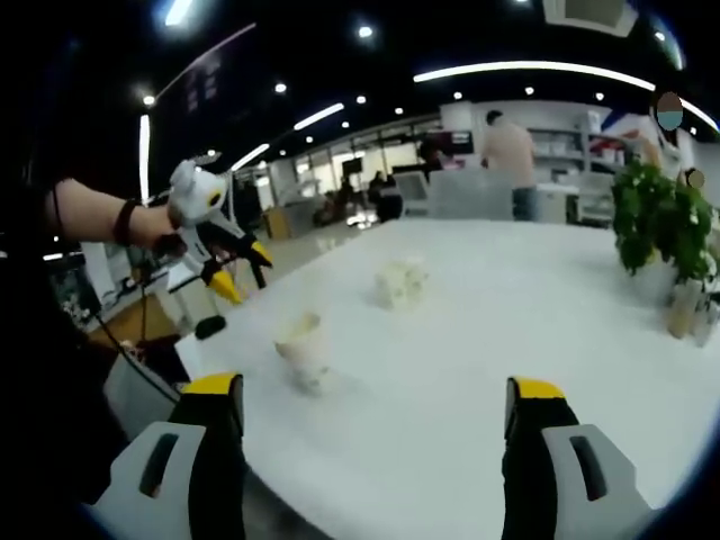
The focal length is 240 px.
Input: The spot at pixel (x=249, y=423) or the spot at pixel (x=521, y=326), farther from camera?
Output: The spot at pixel (x=521, y=326).
Input: What's the distance between the spot at pixel (x=465, y=281) and the spot at pixel (x=249, y=423)?
Output: ~53.0cm.
Input: Give me the depth of the spot at pixel (x=563, y=307).
Output: ~36.2cm.
